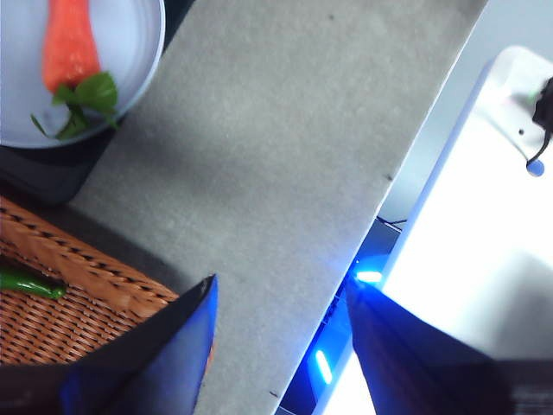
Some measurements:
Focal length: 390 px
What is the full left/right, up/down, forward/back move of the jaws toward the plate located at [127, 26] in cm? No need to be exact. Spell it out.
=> left: fourteen centimetres / up: ten centimetres / forward: twenty-eight centimetres
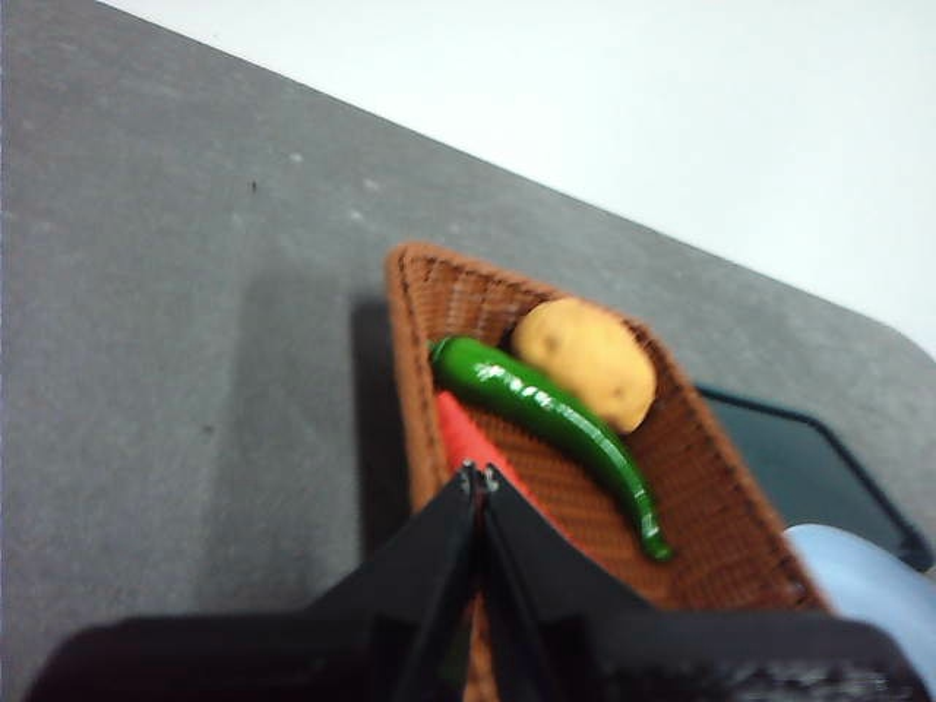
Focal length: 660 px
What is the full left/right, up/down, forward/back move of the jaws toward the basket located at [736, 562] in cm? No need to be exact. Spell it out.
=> right: twelve centimetres / down: thirteen centimetres / forward: sixteen centimetres
